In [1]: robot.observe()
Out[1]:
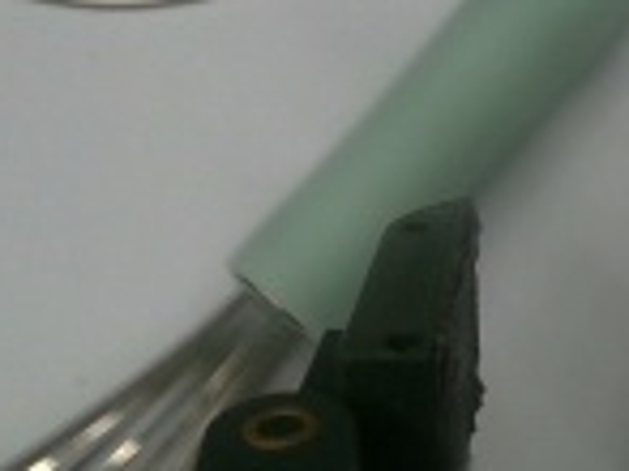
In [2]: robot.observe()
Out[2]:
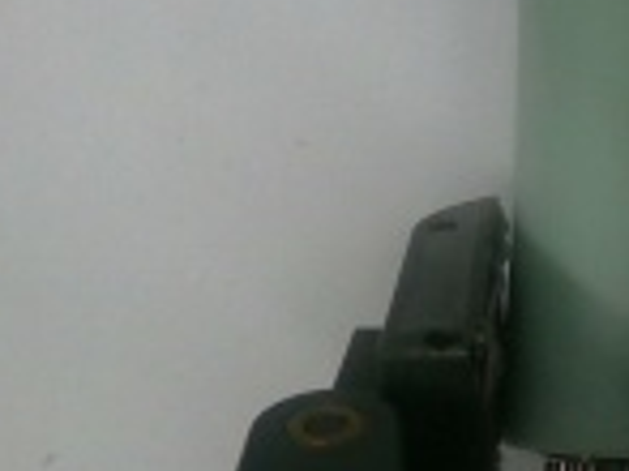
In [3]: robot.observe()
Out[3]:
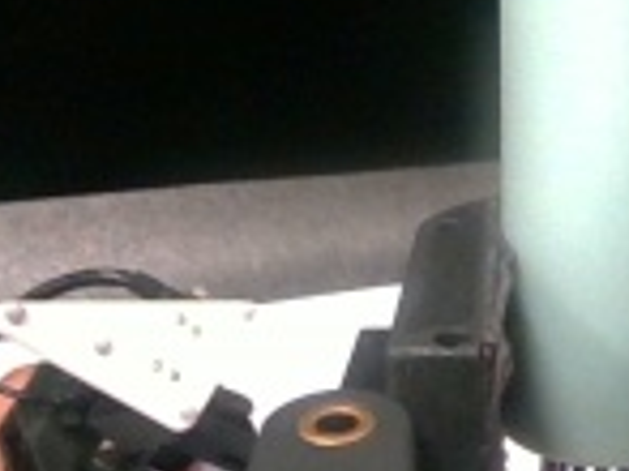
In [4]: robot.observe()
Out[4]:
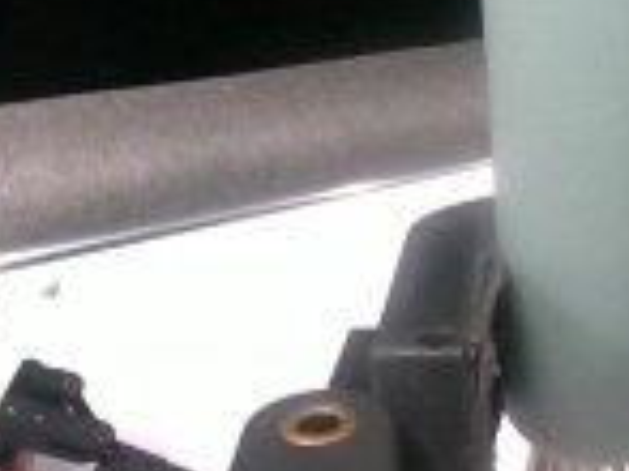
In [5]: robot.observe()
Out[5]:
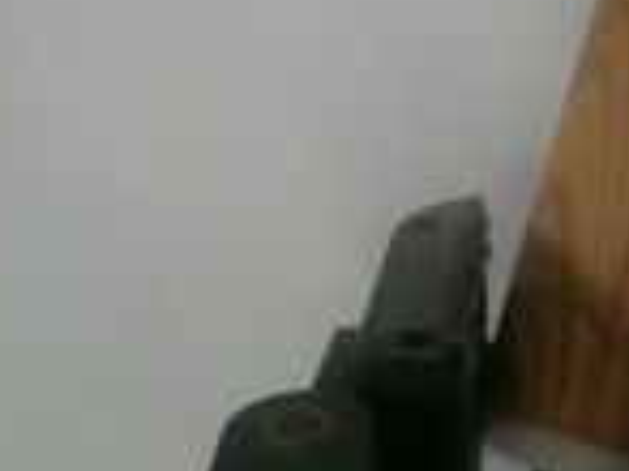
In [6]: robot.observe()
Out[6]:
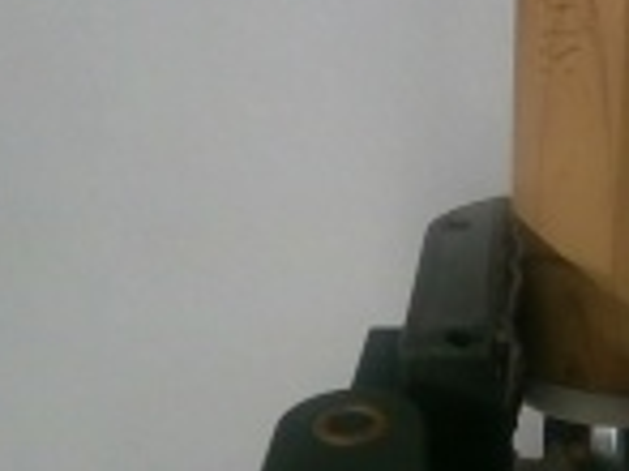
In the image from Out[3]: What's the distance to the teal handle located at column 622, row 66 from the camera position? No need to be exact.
roughly 82 millimetres
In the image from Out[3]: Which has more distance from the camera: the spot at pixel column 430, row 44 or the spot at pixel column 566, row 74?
the spot at pixel column 430, row 44
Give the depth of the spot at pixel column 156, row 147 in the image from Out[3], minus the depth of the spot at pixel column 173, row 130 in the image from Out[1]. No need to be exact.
1222 millimetres
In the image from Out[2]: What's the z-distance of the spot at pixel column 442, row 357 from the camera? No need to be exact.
roughly 73 millimetres
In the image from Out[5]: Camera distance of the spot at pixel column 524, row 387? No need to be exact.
roughly 91 millimetres
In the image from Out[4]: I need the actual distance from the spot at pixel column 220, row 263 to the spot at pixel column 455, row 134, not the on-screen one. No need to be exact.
roughly 1000 millimetres
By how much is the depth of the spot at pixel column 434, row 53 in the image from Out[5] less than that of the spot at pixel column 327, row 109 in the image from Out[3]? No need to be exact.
1283 millimetres
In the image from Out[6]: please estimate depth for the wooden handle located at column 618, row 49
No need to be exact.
roughly 88 millimetres
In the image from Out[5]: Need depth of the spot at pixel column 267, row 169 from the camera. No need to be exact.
roughly 143 millimetres
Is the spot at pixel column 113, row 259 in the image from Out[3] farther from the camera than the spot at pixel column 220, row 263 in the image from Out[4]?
yes
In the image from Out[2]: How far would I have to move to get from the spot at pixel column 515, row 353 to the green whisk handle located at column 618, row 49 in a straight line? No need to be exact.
roughly 31 millimetres
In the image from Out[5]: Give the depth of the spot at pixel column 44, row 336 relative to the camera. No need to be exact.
roughly 156 millimetres
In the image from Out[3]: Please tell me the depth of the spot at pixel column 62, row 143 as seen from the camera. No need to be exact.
roughly 1380 millimetres
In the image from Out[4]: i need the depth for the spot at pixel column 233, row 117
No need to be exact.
roughly 1490 millimetres
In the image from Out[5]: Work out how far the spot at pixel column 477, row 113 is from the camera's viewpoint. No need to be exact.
roughly 130 millimetres
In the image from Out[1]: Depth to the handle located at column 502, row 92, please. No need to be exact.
roughly 164 millimetres
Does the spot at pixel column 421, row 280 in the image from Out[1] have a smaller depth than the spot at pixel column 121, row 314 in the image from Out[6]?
yes
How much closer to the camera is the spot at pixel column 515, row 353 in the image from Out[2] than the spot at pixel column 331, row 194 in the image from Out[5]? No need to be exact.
47 millimetres
